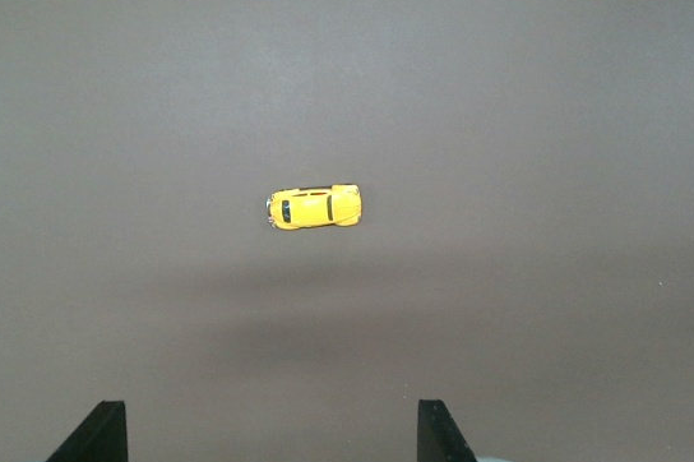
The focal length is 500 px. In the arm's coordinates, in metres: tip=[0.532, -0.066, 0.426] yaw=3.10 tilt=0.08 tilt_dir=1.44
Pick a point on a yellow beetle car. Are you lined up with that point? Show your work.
Yellow beetle car: at (314, 207)
Spot straight below the gripper: (298, 216)
Gap right in the picture ≈ 0.019 m
Gap up in the picture ≈ 0.011 m
Picture right, in the arm's axes = (cos(yaw), sin(yaw)) = (cos(3.10), sin(3.10)) = (-0.999, 0.042)
Picture up, in the arm's axes = (-sin(yaw), cos(yaw)) = (-0.042, -0.999)
Move = gap right · picture right + gap up · picture up = 0.019 · (-0.999, 0.042) + 0.011 · (-0.042, -0.999) = (-0.019, -0.010) m
Goal = tip + move = (0.532, -0.066) + (-0.019, -0.010) = (0.513, -0.076) m
Distance to move = √((-0.019)² + (-0.010)²) = 0.021 m
Lined up (within 0.02 m)? 0.021 ≥ 0.02, so no
